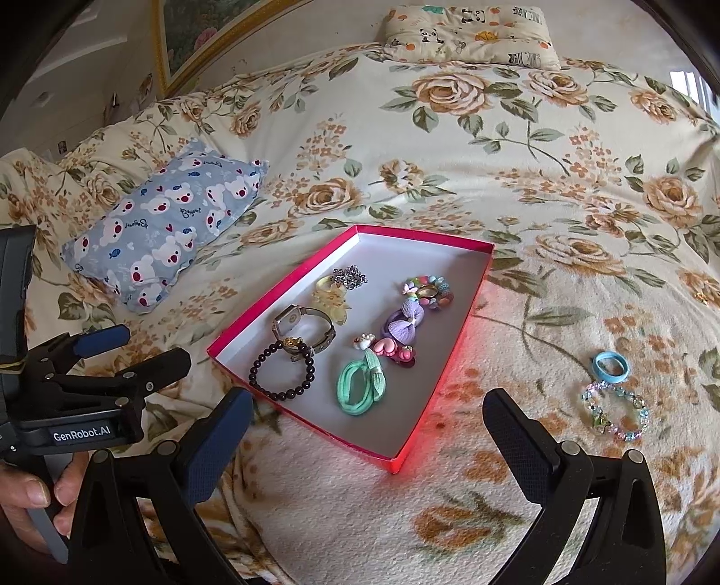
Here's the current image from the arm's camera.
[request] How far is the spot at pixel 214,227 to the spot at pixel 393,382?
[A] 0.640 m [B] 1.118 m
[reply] [A] 0.640 m
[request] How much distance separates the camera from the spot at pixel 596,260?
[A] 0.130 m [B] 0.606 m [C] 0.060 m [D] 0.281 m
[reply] [D] 0.281 m
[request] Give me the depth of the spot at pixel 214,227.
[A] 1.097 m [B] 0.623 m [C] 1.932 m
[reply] [B] 0.623 m
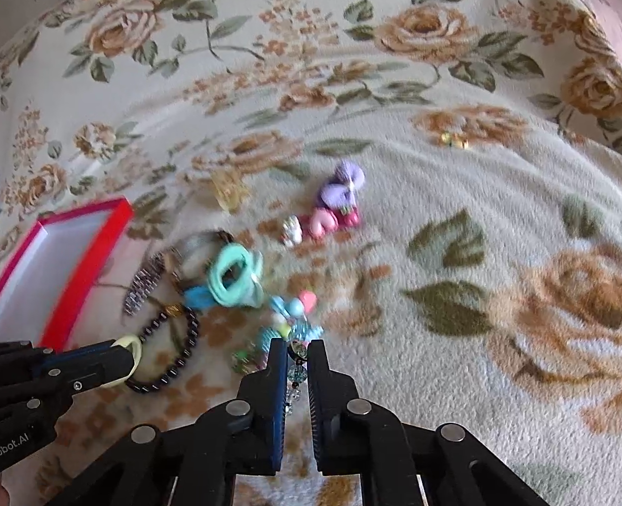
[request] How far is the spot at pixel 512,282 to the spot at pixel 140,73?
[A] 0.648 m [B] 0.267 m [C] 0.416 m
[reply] [A] 0.648 m
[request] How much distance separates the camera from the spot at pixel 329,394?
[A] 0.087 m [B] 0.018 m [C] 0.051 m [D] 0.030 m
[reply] [A] 0.087 m
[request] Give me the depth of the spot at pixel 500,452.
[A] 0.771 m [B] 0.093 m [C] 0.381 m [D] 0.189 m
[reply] [B] 0.093 m
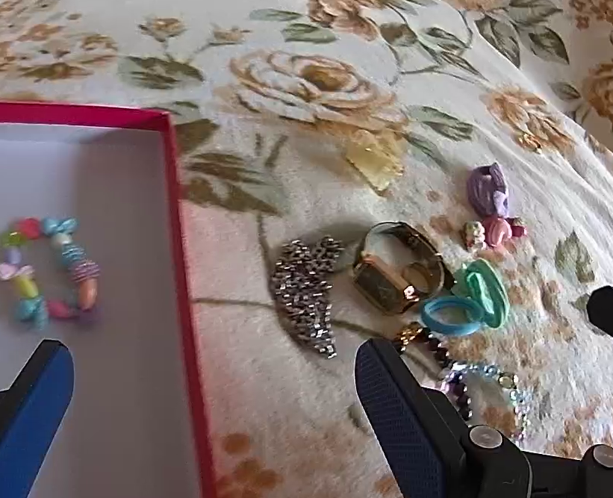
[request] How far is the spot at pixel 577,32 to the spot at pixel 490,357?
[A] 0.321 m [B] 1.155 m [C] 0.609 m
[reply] [C] 0.609 m
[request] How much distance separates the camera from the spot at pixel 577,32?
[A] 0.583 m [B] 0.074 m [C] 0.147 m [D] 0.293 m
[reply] [A] 0.583 m
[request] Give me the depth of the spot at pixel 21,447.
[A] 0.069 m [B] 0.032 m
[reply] [A] 0.069 m
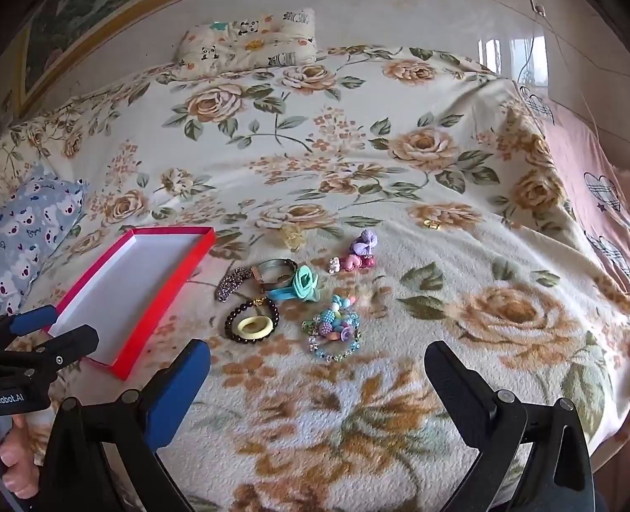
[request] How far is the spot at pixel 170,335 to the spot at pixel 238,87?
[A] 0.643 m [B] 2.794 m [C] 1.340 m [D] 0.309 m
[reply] [A] 0.643 m
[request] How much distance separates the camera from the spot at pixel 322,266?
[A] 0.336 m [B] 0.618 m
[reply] [A] 0.336 m
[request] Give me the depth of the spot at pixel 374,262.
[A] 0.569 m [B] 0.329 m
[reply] [B] 0.329 m
